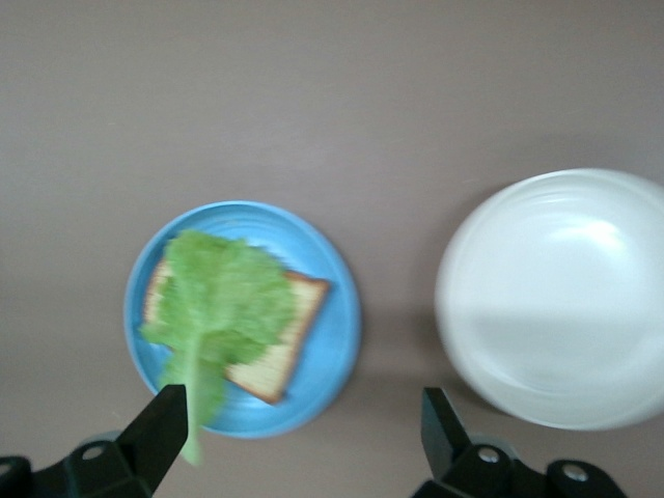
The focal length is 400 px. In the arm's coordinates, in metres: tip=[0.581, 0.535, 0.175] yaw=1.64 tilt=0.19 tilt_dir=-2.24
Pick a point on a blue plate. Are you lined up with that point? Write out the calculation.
Blue plate: pixel (328, 355)
Where the gripper would land: (348, 326)
Error right in the image ~ -0.017 m
Error up in the image ~ -0.025 m
Image right, in the arm's axes = (cos(yaw), sin(yaw)) = (cos(1.64), sin(1.64)) = (-0.069, 0.998)
Image up, in the arm's axes = (-sin(yaw), cos(yaw)) = (-0.998, -0.069)
Move = error right * image right + error up * image up = -0.017 * (-0.069, 0.998) + (-0.025) * (-0.998, -0.069) = (0.026, -0.015) m
New position = tip + move = (0.581, 0.535) + (0.026, -0.015) = (0.607, 0.520) m
Distance to move = sqrt(0.026**2 + (-0.015)**2) = 0.030 m
Lined up (within 0.02 m)? 0.030 >= 0.02, so no
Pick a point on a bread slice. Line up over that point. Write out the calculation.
Bread slice: pixel (264, 378)
Where the gripper would land: (348, 326)
Error right in the image ~ -0.067 m
Error up in the image ~ -0.040 m
Image right, in the arm's axes = (cos(yaw), sin(yaw)) = (cos(1.64), sin(1.64)) = (-0.069, 0.998)
Image up, in the arm's axes = (-sin(yaw), cos(yaw)) = (-0.998, -0.069)
Move = error right * image right + error up * image up = -0.067 * (-0.069, 0.998) + (-0.040) * (-0.998, -0.069) = (0.045, -0.064) m
New position = tip + move = (0.581, 0.535) + (0.045, -0.064) = (0.626, 0.471) m
Distance to move = sqrt(0.045**2 + (-0.064)**2) = 0.078 m
Lined up before moving (within 0.02 m)? 0.078 >= 0.02, so no
